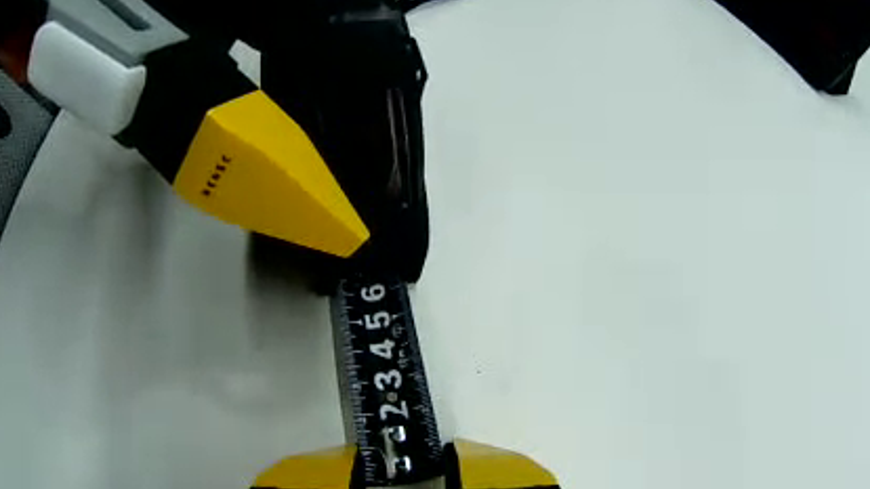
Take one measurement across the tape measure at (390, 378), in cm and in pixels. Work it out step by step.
True size ≈ 2.4 cm
Edge pixels: (342, 389), (424, 371)
Size in the image = √((424 − 342)² + (389 − 371)²) = 84 px
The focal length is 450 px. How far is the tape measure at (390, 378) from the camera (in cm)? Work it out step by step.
Depth = focal length × true size / size in the image = 450 × 2.4 / 84 = 12.9 cm
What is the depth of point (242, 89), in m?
0.103
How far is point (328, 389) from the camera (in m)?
0.136
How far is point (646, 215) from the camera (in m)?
0.167
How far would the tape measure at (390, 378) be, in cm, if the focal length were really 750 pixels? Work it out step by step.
Depth = focal length × true size / size in the image = 750 × 2.4 / 84 = 21.4 cm
